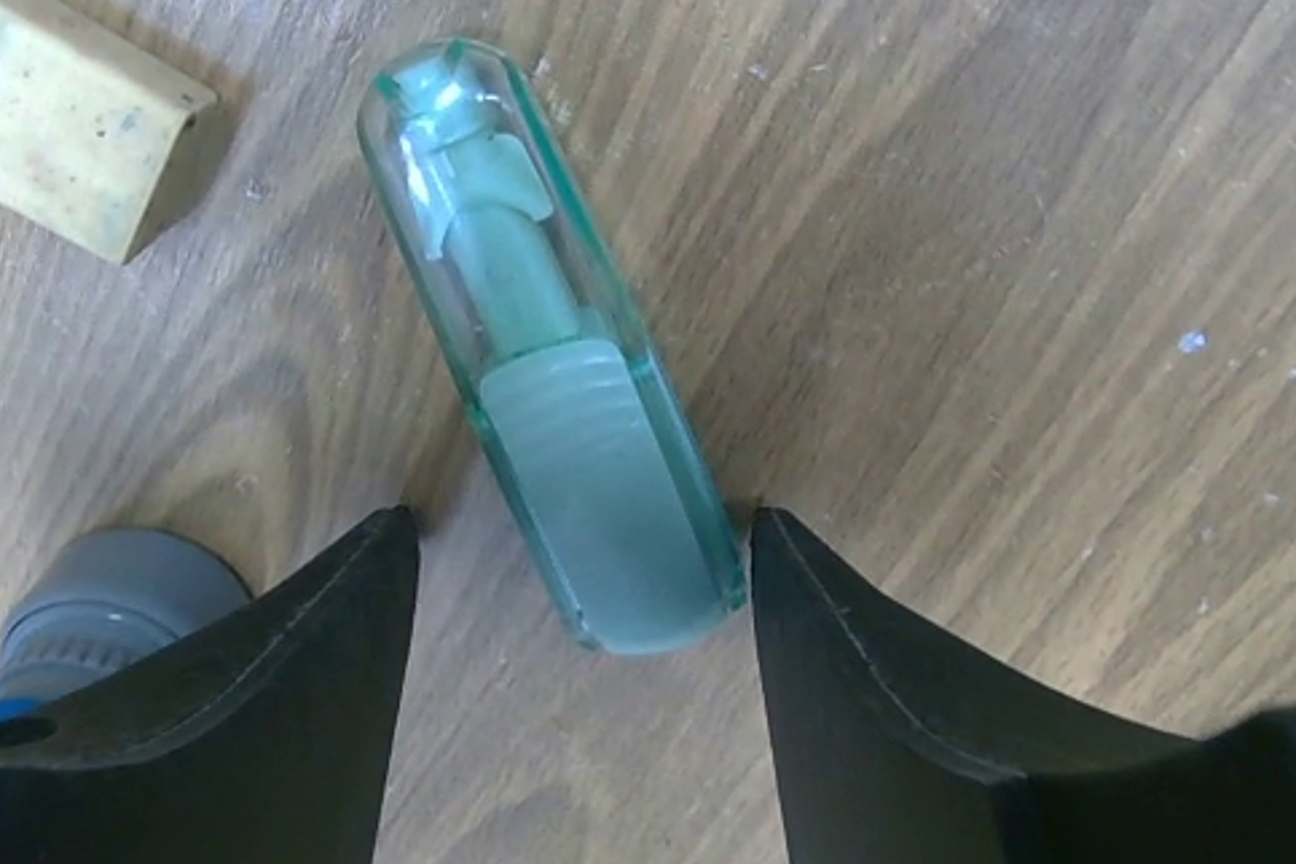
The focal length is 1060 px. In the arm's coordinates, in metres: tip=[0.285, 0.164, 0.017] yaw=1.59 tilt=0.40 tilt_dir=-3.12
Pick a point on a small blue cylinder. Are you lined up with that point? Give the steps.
Small blue cylinder: pixel (92, 615)
Spot straight below the gripper: (578, 533)
Error right in the picture ≈ -0.065 m
Error up in the picture ≈ -0.004 m
Picture right, in the arm's axes = (cos(yaw), sin(yaw)) = (cos(1.59), sin(1.59)) = (-0.019, 1.000)
Picture up, in the arm's axes = (-sin(yaw), cos(yaw)) = (-1.000, -0.019)
Move = error right * picture right + error up * picture up = -0.065 * (-0.019, 1.000) + (-0.004) * (-1.000, -0.019) = (0.005, -0.065) m
Goal = tip + move = (0.285, 0.164) + (0.005, -0.065) = (0.290, 0.099) m
Length of the move = sqrt(0.005^2 + (-0.065)^2) = 0.065 m
Lined up (within 0.02 m)? 0.065 >= 0.02, so no
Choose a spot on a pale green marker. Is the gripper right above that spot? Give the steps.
Pale green marker: pixel (546, 347)
Spot straight below the gripper: (578, 533)
Error right in the picture ≈ -0.002 m
Error up in the picture ≈ 0.033 m
Picture right, in the arm's axes = (cos(yaw), sin(yaw)) = (cos(1.59), sin(1.59)) = (-0.019, 1.000)
Picture up, in the arm's axes = (-sin(yaw), cos(yaw)) = (-1.000, -0.019)
Move = error right * picture right + error up * picture up = -0.002 * (-0.019, 1.000) + 0.033 * (-1.000, -0.019) = (-0.033, -0.003) m
Goal = tip + move = (0.285, 0.164) + (-0.033, -0.003) = (0.252, 0.161) m
Length of the move = sqrt((-0.033)^2 + (-0.003)^2) = 0.033 m
Lined up (within 0.02 m)? 0.033 >= 0.02, so no
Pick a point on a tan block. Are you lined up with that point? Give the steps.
Tan block: pixel (25, 100)
Spot straight below the gripper: (578, 533)
Error right in the picture ≈ -0.059 m
Error up in the picture ≈ 0.062 m
Picture right, in the arm's axes = (cos(yaw), sin(yaw)) = (cos(1.59), sin(1.59)) = (-0.019, 1.000)
Picture up, in the arm's axes = (-sin(yaw), cos(yaw)) = (-1.000, -0.019)
Move = error right * picture right + error up * picture up = -0.059 * (-0.019, 1.000) + 0.062 * (-1.000, -0.019) = (-0.061, -0.060) m
Goal = tip + move = (0.285, 0.164) + (-0.061, -0.060) = (0.224, 0.104) m
Length of the move = sqrt((-0.061)^2 + (-0.060)^2) = 0.086 m
Lined up (within 0.02 m)? 0.086 >= 0.02, so no
